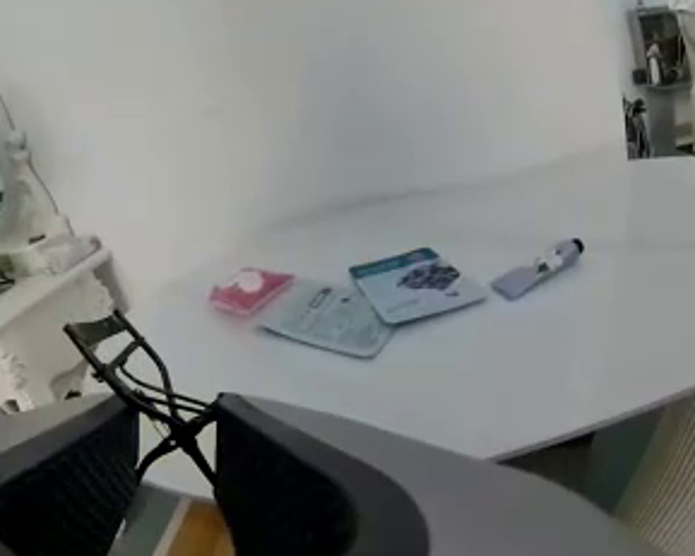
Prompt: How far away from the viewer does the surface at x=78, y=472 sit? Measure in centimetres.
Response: About 6.4 centimetres

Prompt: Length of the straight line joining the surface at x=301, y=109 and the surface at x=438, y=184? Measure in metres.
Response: About 0.295 metres

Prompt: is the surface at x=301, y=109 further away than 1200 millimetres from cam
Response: No

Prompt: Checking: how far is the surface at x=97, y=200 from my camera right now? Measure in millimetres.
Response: About 786 millimetres

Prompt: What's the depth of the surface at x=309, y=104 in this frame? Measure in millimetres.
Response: About 658 millimetres

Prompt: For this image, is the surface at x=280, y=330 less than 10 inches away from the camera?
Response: No

